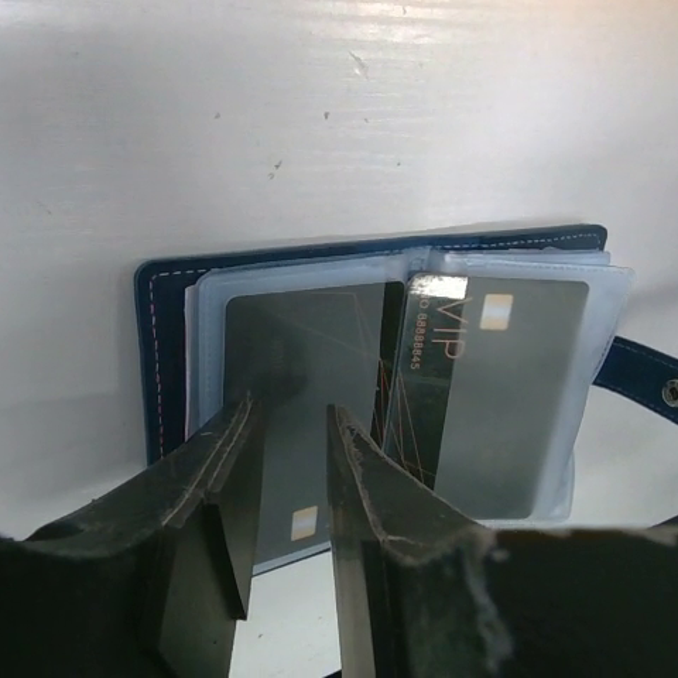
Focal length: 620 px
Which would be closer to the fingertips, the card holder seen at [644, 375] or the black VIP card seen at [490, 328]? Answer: the black VIP card
